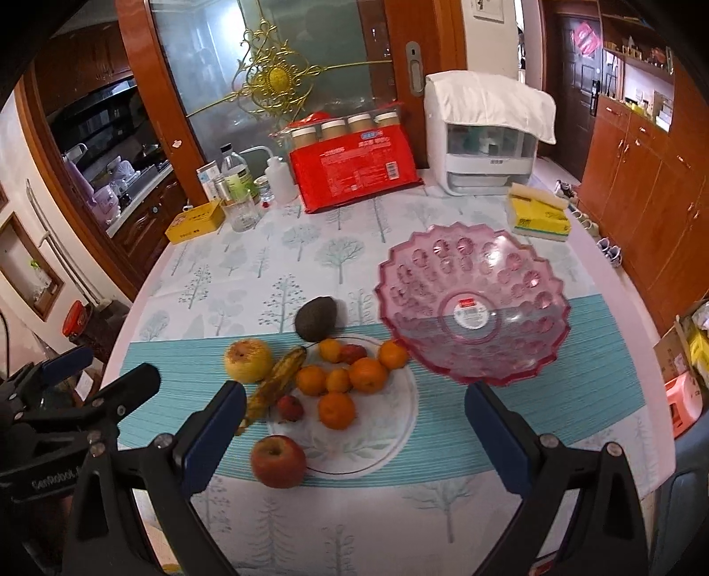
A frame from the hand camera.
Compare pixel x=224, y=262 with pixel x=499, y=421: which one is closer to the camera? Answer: Pixel x=499, y=421
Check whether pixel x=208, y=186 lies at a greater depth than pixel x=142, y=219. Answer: No
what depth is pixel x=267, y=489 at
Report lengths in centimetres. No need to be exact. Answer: ~27cm
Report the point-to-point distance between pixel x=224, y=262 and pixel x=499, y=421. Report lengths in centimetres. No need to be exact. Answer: ~61cm
